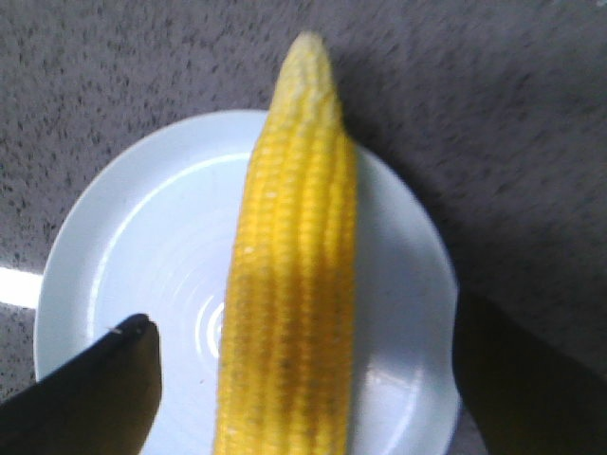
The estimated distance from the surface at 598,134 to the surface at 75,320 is 9.1 inches.
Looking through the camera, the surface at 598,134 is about 6.9 inches away.
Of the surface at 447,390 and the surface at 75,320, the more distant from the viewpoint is the surface at 75,320.
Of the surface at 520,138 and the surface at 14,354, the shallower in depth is the surface at 520,138.
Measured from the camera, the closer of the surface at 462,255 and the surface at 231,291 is the surface at 231,291.
